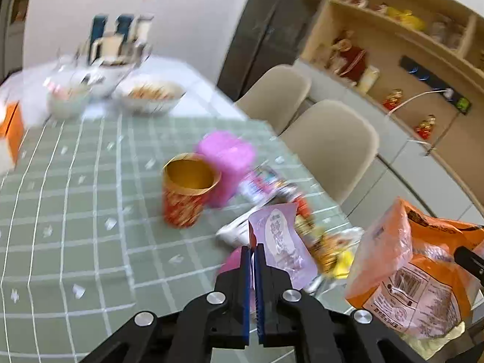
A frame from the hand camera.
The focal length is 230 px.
Q1. Let me know whether the red cup exceeds 0.04 meters in width.
A1. Yes.

Q2. In the actual world, the red cup seen at (187, 192) is how far from the purple tub seen at (228, 166) (m)? Leave out the unit.
A2. 0.072

Q3. Which has the lower depth value, the thin purple wrapper or the red cup?
A3. thin purple wrapper

